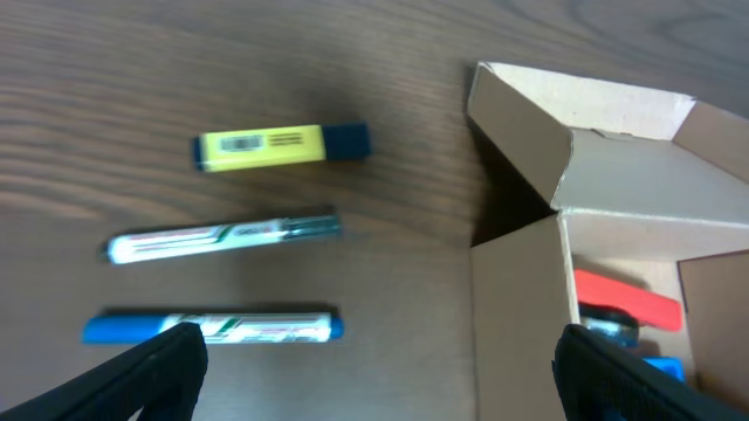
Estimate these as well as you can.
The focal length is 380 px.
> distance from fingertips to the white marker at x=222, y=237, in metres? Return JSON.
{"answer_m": 0.160}
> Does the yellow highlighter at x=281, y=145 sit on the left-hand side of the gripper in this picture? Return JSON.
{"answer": true}
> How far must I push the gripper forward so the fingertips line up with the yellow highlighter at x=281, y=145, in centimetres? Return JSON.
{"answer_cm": 17.0}
